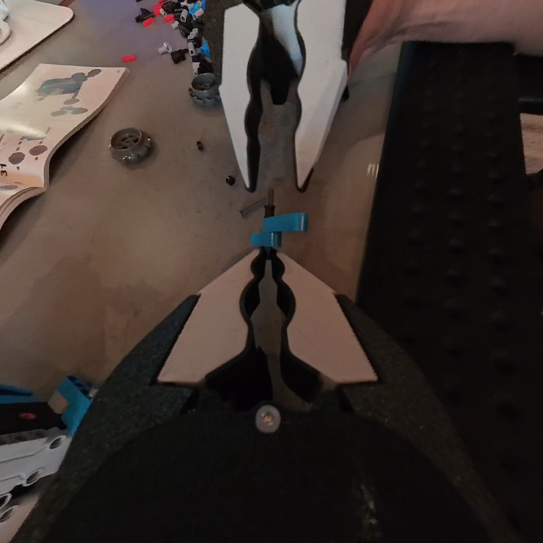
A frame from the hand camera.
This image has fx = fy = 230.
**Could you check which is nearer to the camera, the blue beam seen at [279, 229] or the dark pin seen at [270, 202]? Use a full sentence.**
Of the blue beam seen at [279, 229] and the dark pin seen at [270, 202], the lower depth value goes to the blue beam.

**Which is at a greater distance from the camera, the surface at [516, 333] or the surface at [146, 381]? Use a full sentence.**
Checking the surface at [516, 333] against the surface at [146, 381], the farther from the camera turns out to be the surface at [516, 333].

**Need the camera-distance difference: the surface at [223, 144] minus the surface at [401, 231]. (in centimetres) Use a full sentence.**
From the camera, the surface at [223, 144] is more distant than the surface at [401, 231] by 6.8cm.

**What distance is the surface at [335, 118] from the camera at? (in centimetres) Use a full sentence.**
From where the picture was taken, the surface at [335, 118] is about 22.8cm away.

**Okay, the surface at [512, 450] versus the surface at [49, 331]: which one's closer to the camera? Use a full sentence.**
Measured from the camera, the closer of the surface at [512, 450] and the surface at [49, 331] is the surface at [512, 450].

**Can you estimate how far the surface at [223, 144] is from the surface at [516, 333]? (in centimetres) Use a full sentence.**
Measured point to point, the surface at [516, 333] and the surface at [223, 144] are 26.3cm apart.

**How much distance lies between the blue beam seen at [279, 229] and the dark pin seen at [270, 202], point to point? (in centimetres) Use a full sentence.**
distance from the blue beam seen at [279, 229] to the dark pin seen at [270, 202] is roughly 5.5cm

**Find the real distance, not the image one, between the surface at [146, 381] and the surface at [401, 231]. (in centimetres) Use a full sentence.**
The surface at [401, 231] lies at a distance from the surface at [146, 381] of about 16.6cm.

